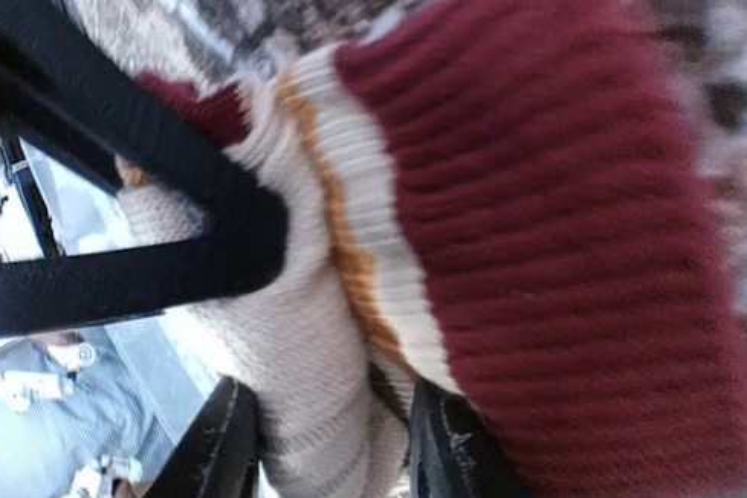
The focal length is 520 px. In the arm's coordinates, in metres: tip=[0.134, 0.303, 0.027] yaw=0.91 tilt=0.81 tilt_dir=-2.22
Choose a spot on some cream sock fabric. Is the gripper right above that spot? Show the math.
Cream sock fabric: pixel (289, 339)
Where the gripper would land: (389, 345)
Error right in the picture: about -0.011 m
Error up in the picture: about 0.003 m
Picture right, in the arm's axes = (cos(yaw), sin(yaw)) = (cos(0.91), sin(0.91)) = (0.614, 0.790)
Picture up, in the arm's axes = (-sin(yaw), cos(yaw)) = (-0.790, 0.614)
Move = error right * picture right + error up * picture up = -0.011 * (0.614, 0.790) + 0.003 * (-0.790, 0.614) = (-0.009, -0.007) m
Goal = tip + move = (0.134, 0.303) + (-0.009, -0.007) = (0.125, 0.296) m
Distance to move = sqrt((-0.009)^2 + (-0.007)^2) = 0.011 m
Lined up (within 0.02 m)? 0.011 < 0.02, so yes
